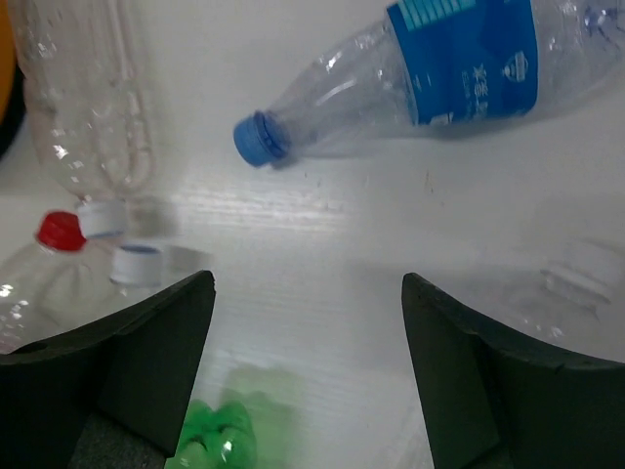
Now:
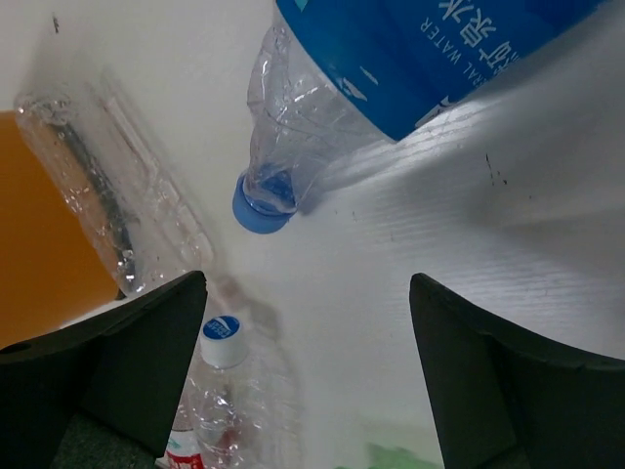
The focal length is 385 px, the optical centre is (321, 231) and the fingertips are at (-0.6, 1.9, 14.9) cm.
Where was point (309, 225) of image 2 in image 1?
[273, 178]
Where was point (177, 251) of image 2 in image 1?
[102, 159]
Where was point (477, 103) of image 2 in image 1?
[433, 141]
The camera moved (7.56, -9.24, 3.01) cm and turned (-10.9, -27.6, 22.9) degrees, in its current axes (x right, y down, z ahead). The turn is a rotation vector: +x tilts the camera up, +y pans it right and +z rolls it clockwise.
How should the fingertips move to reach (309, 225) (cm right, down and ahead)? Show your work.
Match in image 1: (273, 178)
Lens distortion: small
Corrected for the turn = (273, 178) rotated by (10.9, 27.6, -22.9) degrees = (427, 83)
Parallax in y = 83 - 225 = -142 px
Pixels from centre = 83 - 231 = -148 px
Depth = (focal length · move down - pixels from centre · move ahead) / parallax = (385 · (-9.24) - (-148) · 3.01) / (-142) = (-3557.4 - (-445.48)) / (-142) = -3111.92 / (-142) = 21.9 cm
Right of the camera = (x - centre x) · depth / focal length = (309 - 321) · 21.9 / 385 = -0.7 cm
Down from the camera = (y - centre y) · depth / focal length = (225 - 231) · 21.9 / 385 = -0.3 cm
Offset = (right, down, depth) - fingertips = (-0.7, -0.3, 21.9) - (-0.6, 1.9, 14.9) = (-0.1, -2.2, 7.0) cm
Between the fingers? no
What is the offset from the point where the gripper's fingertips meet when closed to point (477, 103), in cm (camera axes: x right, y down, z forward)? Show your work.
Match in image 1: (433, 141)
Lens distortion: small
Corrected for the turn = (433, 141) rotated by (10.9, 27.6, -22.9) degrees = (619, -82)
Parallax in y = -82 - 103 = -185 px
Pixels from centre = -82 - 231 = -313 px
Depth = (focal length · move down - pixels from centre · move ahead) / parallax = (385 · (-9.24) - (-313) · 3.01) / (-185) = (-3557.4 - (-942.13)) / (-185) = -2615.27 / (-185) = 14.1 cm
Right of the camera = (x - centre x) · depth / focal length = (477 - 321) · 14.1 / 385 = 5.7 cm
Down from the camera = (y - centre y) · depth / focal length = (103 - 231) · 14.1 / 385 = -4.7 cm
Offset = (right, down, depth) - fingertips = (5.7, -4.7, 14.1) - (-0.6, 1.9, 14.9) = (6.3, -6.6, -0.8) cm
Between the fingers? no
